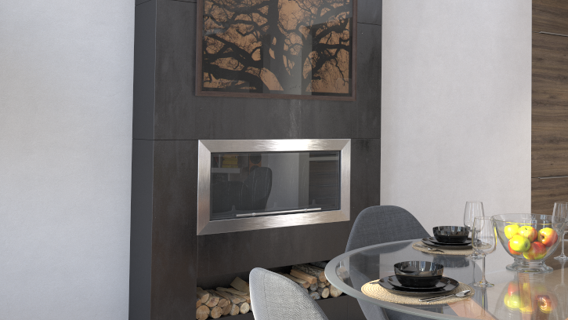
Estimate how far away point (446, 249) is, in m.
3.00
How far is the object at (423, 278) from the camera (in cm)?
220.9
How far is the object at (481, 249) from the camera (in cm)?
228.8
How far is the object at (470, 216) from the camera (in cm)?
275.3
